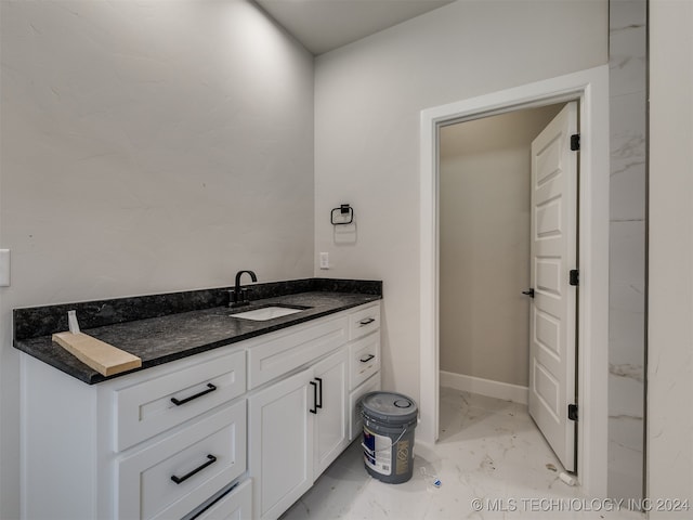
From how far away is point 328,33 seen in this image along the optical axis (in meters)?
2.18

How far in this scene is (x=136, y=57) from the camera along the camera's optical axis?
4.43ft

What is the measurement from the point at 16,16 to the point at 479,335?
3163mm

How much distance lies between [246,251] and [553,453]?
2231 mm

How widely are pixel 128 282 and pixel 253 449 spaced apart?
0.86m

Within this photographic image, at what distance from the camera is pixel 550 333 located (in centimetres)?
195

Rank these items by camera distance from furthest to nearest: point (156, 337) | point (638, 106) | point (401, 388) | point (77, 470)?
point (401, 388), point (638, 106), point (156, 337), point (77, 470)

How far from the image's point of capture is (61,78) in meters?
1.13

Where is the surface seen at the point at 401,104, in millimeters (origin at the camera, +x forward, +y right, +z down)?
(2084, 367, -1044)

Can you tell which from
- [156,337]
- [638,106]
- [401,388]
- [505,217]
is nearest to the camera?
[156,337]

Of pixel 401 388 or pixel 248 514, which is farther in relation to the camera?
pixel 401 388

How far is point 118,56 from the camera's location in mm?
1287

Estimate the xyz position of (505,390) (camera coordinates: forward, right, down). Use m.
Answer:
(2.59, 1.32, 1.09)

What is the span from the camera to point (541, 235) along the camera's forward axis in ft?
6.83

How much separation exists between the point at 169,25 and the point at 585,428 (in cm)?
285

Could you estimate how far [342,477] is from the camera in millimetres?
1687

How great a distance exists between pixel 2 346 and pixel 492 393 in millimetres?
2983

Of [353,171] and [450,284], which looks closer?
[353,171]

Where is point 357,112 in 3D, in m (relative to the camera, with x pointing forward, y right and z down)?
(2.25, 0.08, -1.07)

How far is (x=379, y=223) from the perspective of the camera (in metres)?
2.17

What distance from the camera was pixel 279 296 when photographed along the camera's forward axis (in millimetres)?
2100

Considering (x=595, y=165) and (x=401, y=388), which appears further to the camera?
(x=401, y=388)

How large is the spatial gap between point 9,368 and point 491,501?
6.74 ft
